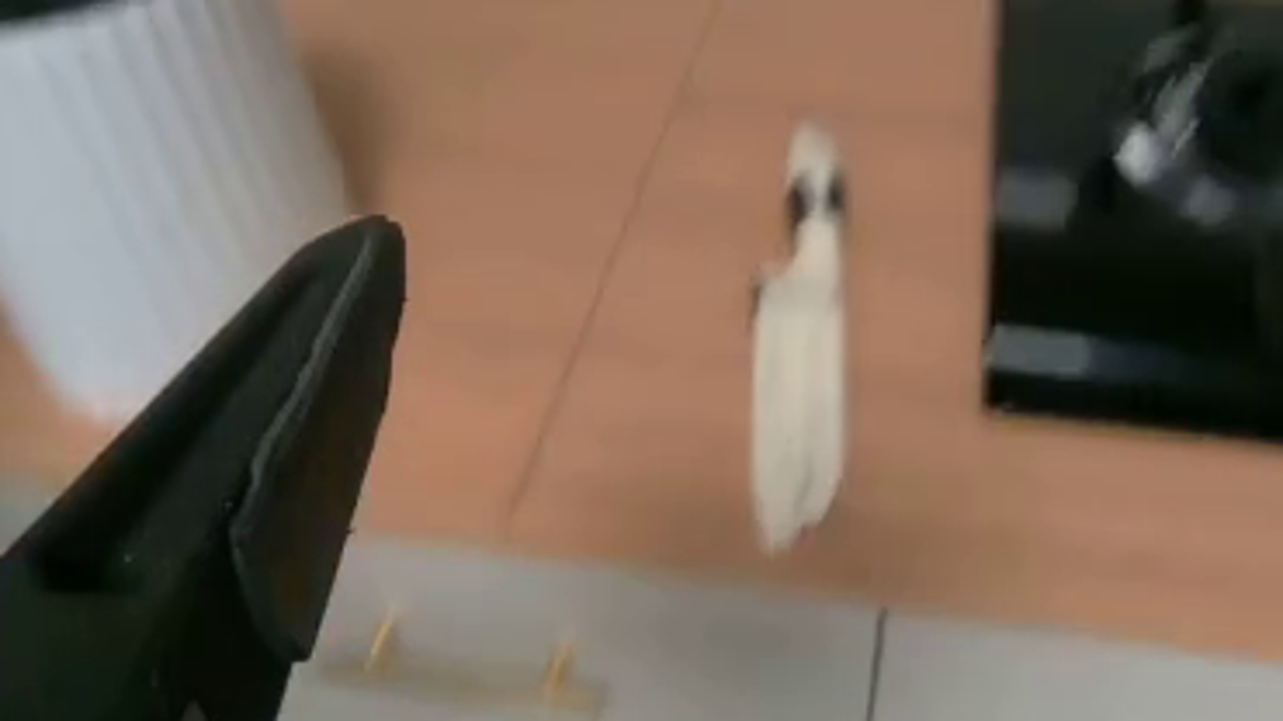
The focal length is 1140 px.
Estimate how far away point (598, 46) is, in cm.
73.5
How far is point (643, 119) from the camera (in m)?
0.679
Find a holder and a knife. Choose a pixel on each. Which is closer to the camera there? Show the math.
Holder: pixel (98, 119), depth ≈ 41.7 cm
Knife: pixel (799, 344), depth ≈ 53.2 cm
Comparison: 41.7 < 53.2
Closer: holder
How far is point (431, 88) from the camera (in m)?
0.706
